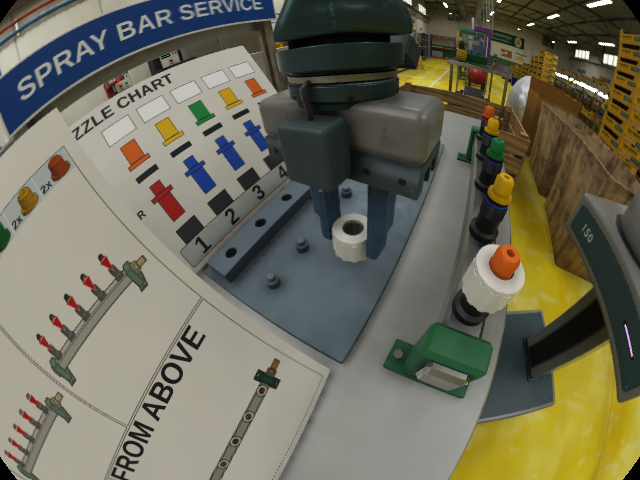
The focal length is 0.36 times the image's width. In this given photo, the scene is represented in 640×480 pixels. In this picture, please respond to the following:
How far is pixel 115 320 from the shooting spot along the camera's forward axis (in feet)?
0.278

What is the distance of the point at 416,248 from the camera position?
0.932 ft

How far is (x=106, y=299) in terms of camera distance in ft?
0.274

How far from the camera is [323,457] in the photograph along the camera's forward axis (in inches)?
5.61

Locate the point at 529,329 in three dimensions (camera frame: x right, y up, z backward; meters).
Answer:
(0.843, -0.360, -0.618)

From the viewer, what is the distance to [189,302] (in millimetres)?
120

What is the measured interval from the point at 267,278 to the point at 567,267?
185.5cm

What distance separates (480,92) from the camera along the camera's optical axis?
2.900 metres

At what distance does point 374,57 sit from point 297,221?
268mm

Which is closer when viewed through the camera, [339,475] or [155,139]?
[339,475]

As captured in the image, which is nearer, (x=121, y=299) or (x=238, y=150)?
(x=121, y=299)

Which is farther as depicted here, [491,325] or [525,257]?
[525,257]

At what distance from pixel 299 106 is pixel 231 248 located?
223 millimetres

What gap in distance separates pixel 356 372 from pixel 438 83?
6757 mm

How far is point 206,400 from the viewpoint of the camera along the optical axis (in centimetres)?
11.1

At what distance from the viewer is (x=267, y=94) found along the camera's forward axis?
1.253ft

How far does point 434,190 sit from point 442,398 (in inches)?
12.38

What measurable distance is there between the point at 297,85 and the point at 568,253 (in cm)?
177.4

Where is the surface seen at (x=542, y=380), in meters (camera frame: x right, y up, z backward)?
(0.837, -0.528, -0.468)

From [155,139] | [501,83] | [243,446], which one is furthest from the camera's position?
[501,83]

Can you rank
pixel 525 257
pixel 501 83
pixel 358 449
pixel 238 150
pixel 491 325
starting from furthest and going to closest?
pixel 501 83 → pixel 525 257 → pixel 238 150 → pixel 491 325 → pixel 358 449

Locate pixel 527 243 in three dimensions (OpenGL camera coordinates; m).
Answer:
(1.431, -0.024, -1.157)

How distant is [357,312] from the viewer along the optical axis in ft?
0.757
